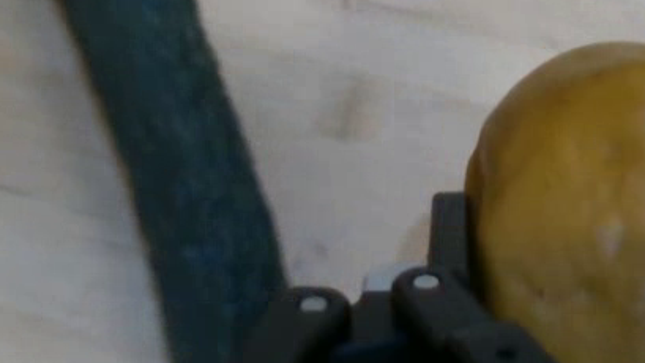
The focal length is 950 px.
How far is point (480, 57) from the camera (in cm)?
30.2
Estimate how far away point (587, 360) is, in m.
0.145
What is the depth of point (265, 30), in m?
0.303
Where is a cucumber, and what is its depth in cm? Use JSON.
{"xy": [119, 29], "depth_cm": 26.8}
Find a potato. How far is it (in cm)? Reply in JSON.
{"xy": [622, 210], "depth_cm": 15.1}
